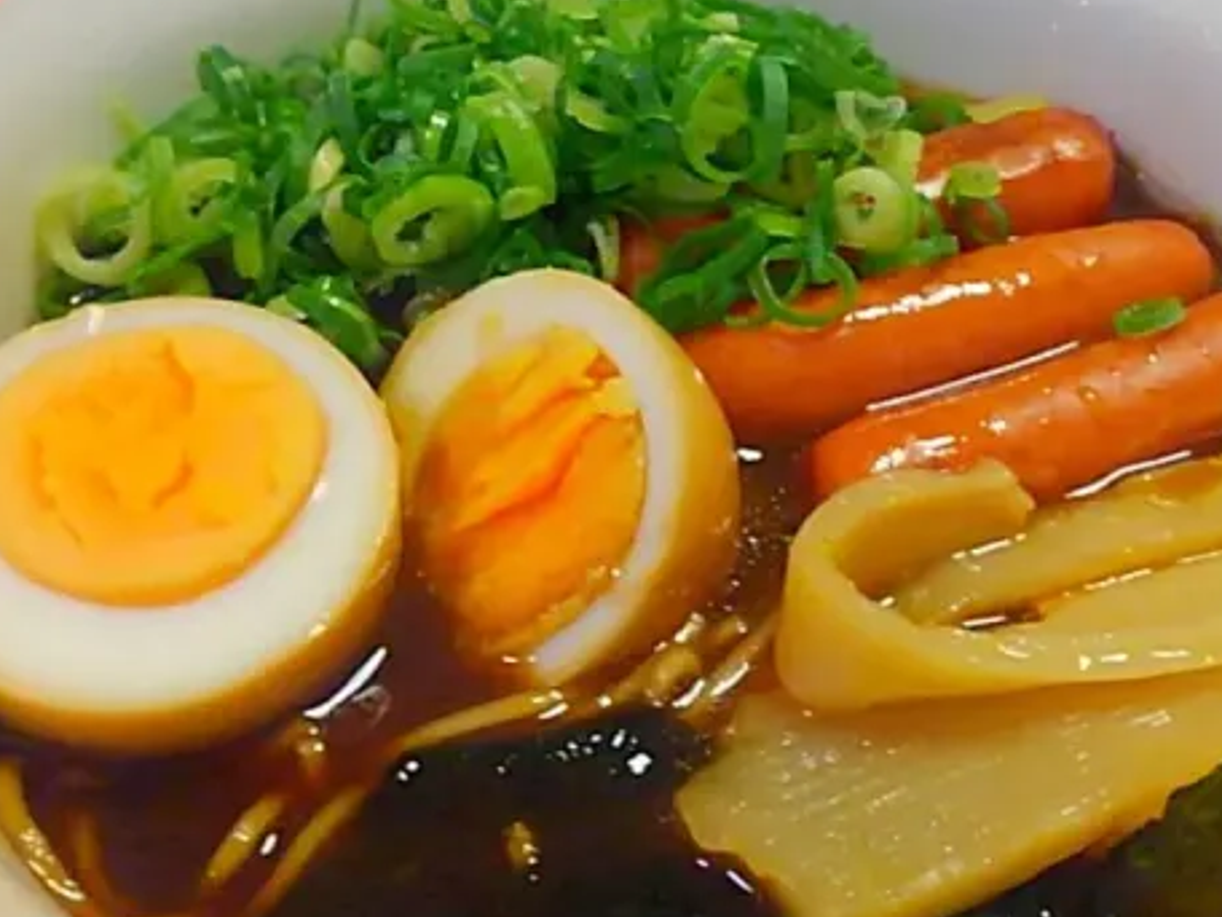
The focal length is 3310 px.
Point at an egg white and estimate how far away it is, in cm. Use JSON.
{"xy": [167, 642], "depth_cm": 29.5}
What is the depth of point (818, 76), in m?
0.349
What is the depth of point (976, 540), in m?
0.323
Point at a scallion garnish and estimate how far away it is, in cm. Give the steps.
Pixel: (518, 148)
Opposite edges: (44, 205), (952, 108)
Span in the image = sqrt((952 - 44)^2 + (205 - 108)^2) = 913 px
Real span ≈ 9.3 cm
Depth = focal length * real span / span in the image = 3310 * 9.3 / 913 = 33.7 cm
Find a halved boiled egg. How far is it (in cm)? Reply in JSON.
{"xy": [151, 524], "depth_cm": 30.0}
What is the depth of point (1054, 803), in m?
0.285
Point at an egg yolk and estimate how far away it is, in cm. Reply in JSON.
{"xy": [146, 465], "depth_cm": 30.3}
